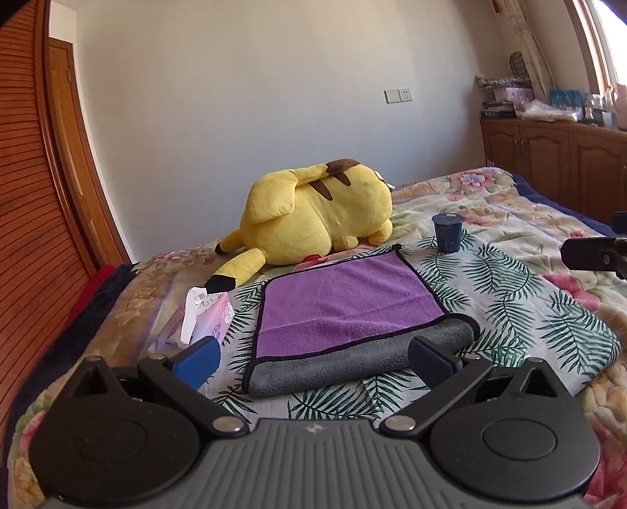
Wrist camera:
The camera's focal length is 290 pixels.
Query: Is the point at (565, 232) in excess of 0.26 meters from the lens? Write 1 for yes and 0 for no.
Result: 1
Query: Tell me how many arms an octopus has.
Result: An octopus has eight arms.
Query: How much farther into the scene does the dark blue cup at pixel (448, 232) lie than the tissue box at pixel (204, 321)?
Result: Roughly 0.113 meters.
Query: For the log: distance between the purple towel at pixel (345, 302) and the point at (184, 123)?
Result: Roughly 1.553 meters.
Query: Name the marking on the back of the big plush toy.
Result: Brown stripes
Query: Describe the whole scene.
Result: A bedroom with a bed covered in floral bedding, where a large yellow plush toy lies near a plain wall. A purple and grey cloth is spread on a leaf-print fabric, with a tissue pack and a dark blue cup nearby. Wooden cabinets stand by a window on the right, and a dark gripper is visible at the bottom.
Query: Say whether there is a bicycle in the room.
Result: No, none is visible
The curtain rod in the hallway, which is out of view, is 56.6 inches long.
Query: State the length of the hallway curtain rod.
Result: 56.6 inches
